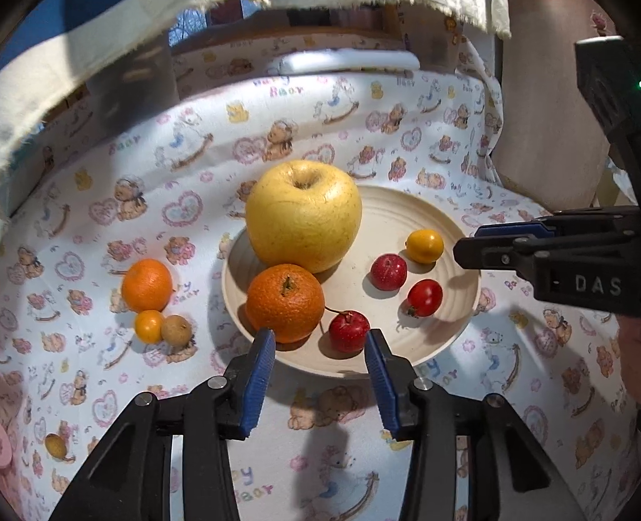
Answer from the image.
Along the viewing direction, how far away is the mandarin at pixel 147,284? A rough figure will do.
7 inches.

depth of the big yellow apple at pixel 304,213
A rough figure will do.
6 inches.

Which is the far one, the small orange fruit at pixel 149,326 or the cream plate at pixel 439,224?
The cream plate.

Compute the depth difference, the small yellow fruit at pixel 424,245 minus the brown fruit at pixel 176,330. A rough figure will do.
1 inch.

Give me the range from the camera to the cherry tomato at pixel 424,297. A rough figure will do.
6 inches.

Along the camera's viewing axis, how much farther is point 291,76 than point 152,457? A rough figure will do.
5 inches.

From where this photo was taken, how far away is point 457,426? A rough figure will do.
2 inches.

